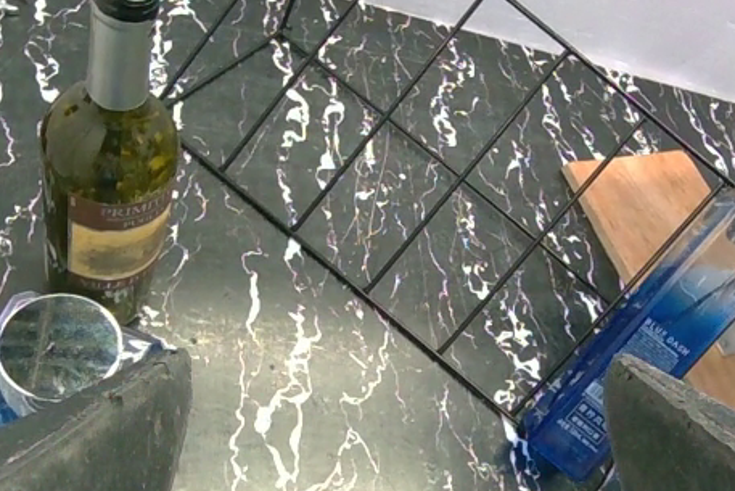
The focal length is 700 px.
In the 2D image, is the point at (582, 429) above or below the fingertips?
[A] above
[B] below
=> [B]
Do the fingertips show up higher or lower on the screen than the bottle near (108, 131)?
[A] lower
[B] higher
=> [A]
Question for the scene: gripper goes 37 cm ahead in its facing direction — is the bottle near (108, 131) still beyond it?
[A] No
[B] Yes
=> [A]
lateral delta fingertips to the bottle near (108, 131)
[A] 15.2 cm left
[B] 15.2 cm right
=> [A]
